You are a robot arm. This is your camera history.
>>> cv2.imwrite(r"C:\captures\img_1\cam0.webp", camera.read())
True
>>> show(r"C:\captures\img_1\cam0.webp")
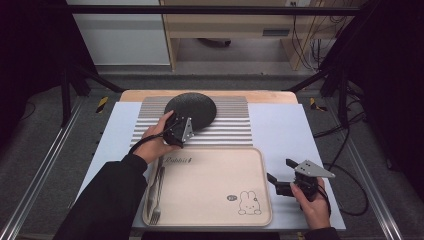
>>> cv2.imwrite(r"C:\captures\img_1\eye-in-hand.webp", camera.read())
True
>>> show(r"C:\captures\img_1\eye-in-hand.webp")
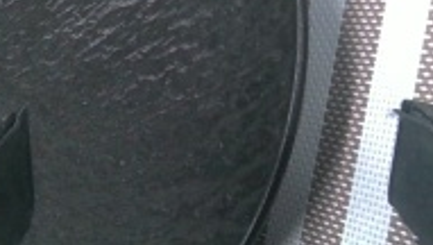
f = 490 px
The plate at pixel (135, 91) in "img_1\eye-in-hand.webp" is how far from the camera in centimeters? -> 18.1 centimeters
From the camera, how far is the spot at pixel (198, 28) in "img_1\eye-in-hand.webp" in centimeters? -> 16.2 centimeters
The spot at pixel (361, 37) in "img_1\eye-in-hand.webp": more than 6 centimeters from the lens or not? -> Yes
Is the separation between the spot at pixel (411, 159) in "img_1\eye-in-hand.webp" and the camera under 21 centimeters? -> Yes
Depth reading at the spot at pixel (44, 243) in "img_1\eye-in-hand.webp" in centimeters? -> 19.5 centimeters
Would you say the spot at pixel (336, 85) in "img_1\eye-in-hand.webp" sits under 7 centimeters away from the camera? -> No
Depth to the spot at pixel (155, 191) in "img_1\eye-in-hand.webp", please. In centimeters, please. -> 16.5 centimeters
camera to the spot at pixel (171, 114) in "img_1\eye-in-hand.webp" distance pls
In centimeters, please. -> 16.7 centimeters
